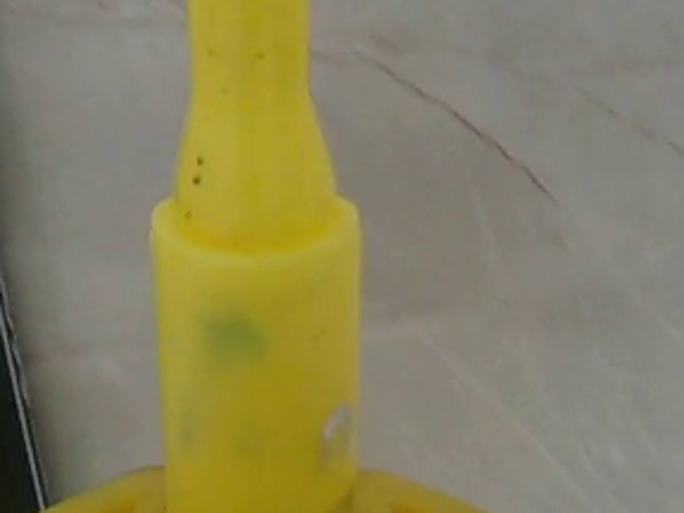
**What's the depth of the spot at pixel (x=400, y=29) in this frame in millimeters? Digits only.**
110

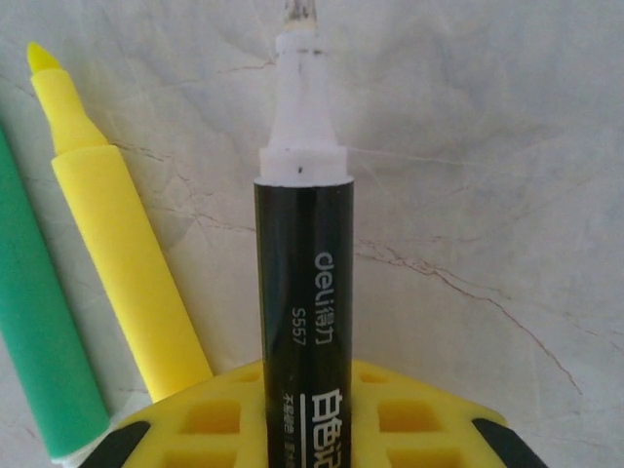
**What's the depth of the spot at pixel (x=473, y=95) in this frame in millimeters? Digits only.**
77

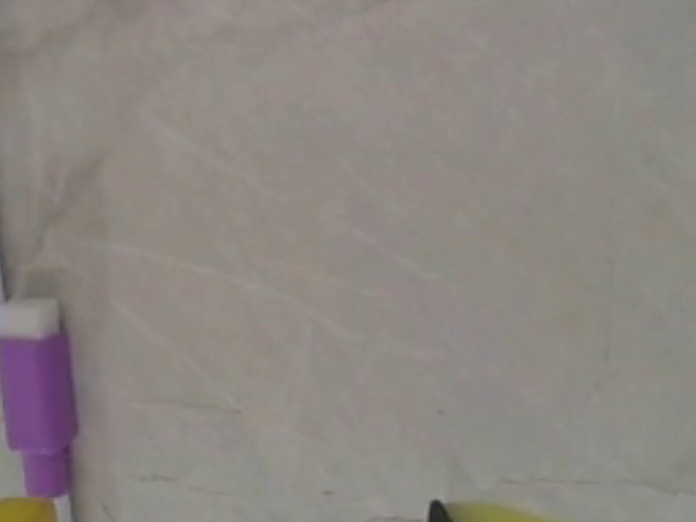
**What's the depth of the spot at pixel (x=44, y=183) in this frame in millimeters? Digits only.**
222

